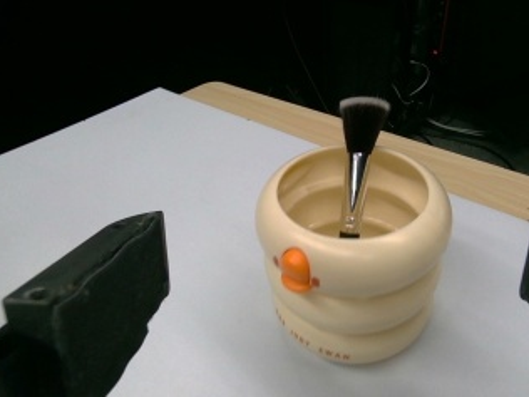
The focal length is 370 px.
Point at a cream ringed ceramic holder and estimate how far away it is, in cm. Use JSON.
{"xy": [354, 285], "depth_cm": 16.2}
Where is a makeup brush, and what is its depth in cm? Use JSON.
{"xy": [364, 109], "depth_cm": 19.8}
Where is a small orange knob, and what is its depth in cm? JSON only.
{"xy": [293, 265], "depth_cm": 16.2}
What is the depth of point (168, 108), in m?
0.509
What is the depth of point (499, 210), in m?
0.335
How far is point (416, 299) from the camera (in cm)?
18.5
